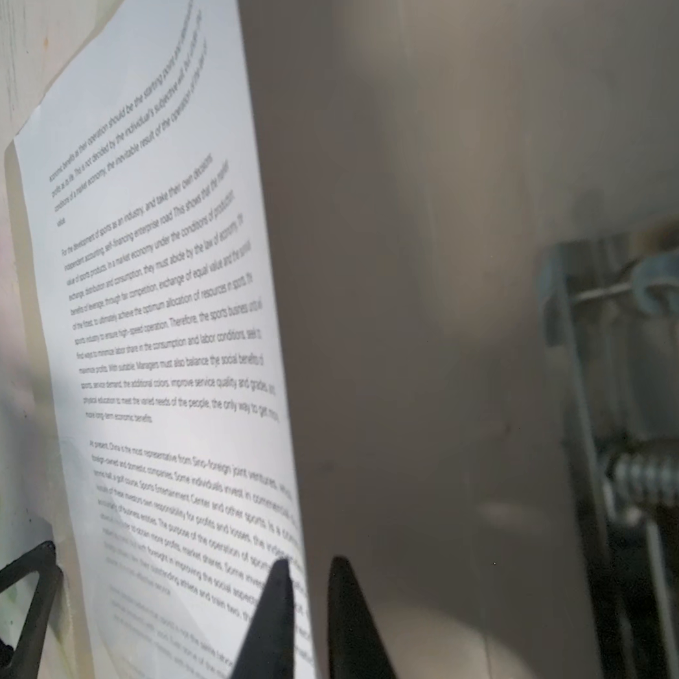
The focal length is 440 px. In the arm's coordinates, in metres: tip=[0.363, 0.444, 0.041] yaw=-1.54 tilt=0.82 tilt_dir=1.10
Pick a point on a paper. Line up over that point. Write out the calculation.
Paper: at (135, 143)
Where the gripper would land: (351, 537)
Error right in the picture ≈ -0.090 m
Error up in the picture ≈ 0.104 m
Picture right, in the arm's axes = (cos(yaw), sin(yaw)) = (cos(-1.54), sin(-1.54)) = (0.031, -1.000)
Picture up, in the arm's axes = (-sin(yaw), cos(yaw)) = (1.000, 0.031)
Move = error right * picture right + error up * picture up = -0.090 * (0.031, -1.000) + 0.104 * (1.000, 0.031) = (0.101, 0.093) m
Target = tip + move = (0.363, 0.444) + (0.101, 0.093) = (0.464, 0.537) m
Length of the move = sqrt(0.101^2 + 0.093^2) = 0.137 m
Lined up before the move (within 0.02 m)? 0.137 >= 0.02, so no
